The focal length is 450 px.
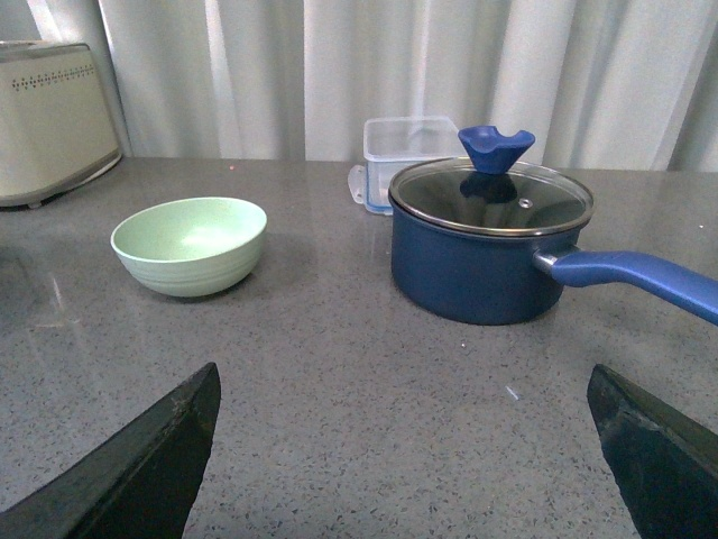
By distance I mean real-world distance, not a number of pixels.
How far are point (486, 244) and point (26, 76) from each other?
60.8 centimetres

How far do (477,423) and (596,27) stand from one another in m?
0.613

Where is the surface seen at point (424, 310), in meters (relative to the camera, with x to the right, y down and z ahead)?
(0.056, 0.030, 0.383)

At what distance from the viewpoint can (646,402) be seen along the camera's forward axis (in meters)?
0.084

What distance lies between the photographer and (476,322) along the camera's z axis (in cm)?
36.5

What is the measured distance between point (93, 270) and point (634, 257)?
0.467 metres

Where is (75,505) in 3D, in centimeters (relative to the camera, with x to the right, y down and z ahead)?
(-3.9, 3.2, 6.0)

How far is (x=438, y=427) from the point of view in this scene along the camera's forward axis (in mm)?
278

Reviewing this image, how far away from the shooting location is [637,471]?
84 millimetres

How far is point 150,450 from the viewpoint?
72 millimetres

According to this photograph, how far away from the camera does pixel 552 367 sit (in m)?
0.323

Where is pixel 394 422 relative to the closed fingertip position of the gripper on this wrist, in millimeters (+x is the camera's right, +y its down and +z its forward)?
(14, 70, 180)

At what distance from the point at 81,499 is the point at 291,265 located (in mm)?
394

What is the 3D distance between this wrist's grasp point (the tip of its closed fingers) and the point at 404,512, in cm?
16.6

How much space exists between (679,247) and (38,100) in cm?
80.5

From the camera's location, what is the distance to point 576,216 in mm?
336

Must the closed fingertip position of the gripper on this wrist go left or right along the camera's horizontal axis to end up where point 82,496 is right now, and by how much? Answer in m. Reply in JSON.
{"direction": "left", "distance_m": 0.047}

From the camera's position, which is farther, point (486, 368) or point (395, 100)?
point (395, 100)

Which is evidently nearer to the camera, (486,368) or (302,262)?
(486,368)

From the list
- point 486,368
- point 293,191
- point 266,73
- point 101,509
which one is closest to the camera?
point 101,509

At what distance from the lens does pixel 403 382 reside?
311 millimetres

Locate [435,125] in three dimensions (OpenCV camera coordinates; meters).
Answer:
(0.122, -0.238, 0.709)

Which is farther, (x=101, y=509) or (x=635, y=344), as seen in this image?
(x=635, y=344)

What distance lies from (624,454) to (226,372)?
27.8 centimetres

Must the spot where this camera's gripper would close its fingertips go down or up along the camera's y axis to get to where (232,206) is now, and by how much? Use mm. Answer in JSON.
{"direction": "up", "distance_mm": 93}

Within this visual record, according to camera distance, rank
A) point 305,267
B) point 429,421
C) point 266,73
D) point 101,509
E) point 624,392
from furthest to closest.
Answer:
point 266,73
point 305,267
point 429,421
point 624,392
point 101,509

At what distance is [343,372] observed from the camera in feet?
1.048
